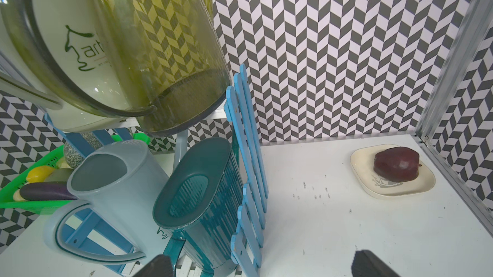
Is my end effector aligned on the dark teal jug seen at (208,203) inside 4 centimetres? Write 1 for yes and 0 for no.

0

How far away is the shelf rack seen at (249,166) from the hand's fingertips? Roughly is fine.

20 centimetres

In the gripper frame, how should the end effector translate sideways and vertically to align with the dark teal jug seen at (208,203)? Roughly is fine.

5 centimetres left, 7 centimetres down

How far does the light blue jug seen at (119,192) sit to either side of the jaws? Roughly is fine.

16 centimetres left

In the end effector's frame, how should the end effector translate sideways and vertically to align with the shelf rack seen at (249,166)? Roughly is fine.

1 centimetre right, 7 centimetres down

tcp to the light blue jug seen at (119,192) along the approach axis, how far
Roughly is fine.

13 centimetres

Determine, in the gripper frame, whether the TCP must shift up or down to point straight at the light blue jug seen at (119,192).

down

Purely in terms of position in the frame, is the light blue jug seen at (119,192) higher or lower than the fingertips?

higher

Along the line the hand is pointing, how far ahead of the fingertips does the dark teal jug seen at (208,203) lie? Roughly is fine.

12 centimetres

